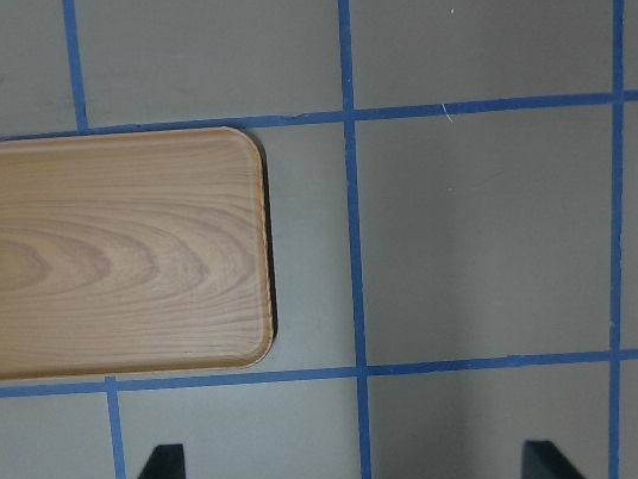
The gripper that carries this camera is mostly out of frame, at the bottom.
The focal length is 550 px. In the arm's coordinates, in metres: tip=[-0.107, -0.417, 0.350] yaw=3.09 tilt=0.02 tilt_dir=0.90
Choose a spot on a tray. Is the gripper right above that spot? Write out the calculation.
Tray: pixel (106, 253)
Spot straight below the gripper: (325, 272)
Offset right in the image ≈ -0.203 m
Offset up in the image ≈ 0.020 m
Image right, in the arm's axes = (cos(yaw), sin(yaw)) = (cos(3.09), sin(3.09)) = (-0.999, 0.052)
Image up, in the arm's axes = (-sin(yaw), cos(yaw)) = (-0.052, -0.999)
Move = offset right × image right + offset up × image up = -0.203 × (-0.999, 0.052) + 0.020 × (-0.052, -0.999) = (0.202, -0.031) m
Goal = tip + move = (-0.107, -0.417) + (0.202, -0.031) = (0.095, -0.448) m
Distance to move = √(0.202² + (-0.031)²) = 0.204 m
Lined up (within 0.02 m)? 0.204 ≥ 0.02, so no
